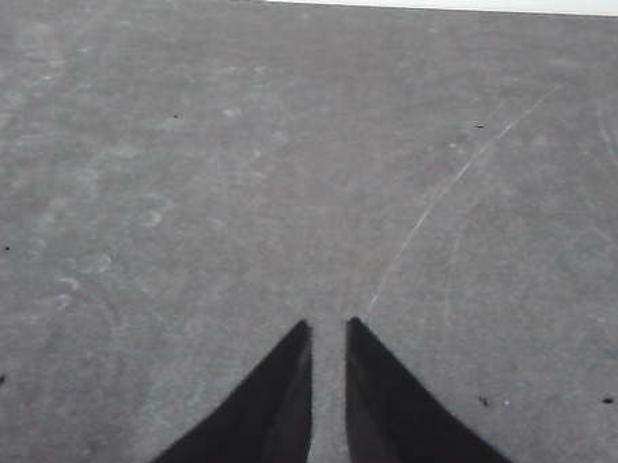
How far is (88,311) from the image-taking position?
0.942 ft

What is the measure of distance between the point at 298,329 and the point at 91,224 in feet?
0.82

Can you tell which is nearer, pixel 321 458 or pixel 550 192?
pixel 321 458

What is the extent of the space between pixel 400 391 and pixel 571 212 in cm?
31.8

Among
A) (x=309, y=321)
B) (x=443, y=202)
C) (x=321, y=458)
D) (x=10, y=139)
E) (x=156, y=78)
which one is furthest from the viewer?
(x=156, y=78)

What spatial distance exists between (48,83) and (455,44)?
0.38 m

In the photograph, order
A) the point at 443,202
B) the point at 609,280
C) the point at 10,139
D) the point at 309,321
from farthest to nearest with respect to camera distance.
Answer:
the point at 10,139
the point at 443,202
the point at 609,280
the point at 309,321

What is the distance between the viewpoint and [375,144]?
42.9 centimetres

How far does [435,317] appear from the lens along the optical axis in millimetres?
295

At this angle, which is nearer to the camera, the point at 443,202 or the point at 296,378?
the point at 296,378

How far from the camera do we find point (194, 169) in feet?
1.28

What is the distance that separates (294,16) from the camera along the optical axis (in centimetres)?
63.8

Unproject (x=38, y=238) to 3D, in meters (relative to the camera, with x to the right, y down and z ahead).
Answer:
(-0.141, 0.003, 0.326)

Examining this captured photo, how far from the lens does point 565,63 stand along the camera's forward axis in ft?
1.88

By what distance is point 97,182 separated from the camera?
1.216ft

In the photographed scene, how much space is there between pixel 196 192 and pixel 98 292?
0.10 m

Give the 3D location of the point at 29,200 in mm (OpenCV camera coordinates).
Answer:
(-158, -18, 353)

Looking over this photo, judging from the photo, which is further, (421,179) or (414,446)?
(421,179)

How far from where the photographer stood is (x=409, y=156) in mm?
417

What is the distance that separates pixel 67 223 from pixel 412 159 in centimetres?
22.0

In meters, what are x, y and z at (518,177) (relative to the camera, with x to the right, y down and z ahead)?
(0.139, -0.036, 0.402)

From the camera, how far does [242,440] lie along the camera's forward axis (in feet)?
0.27

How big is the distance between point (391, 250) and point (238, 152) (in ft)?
0.44
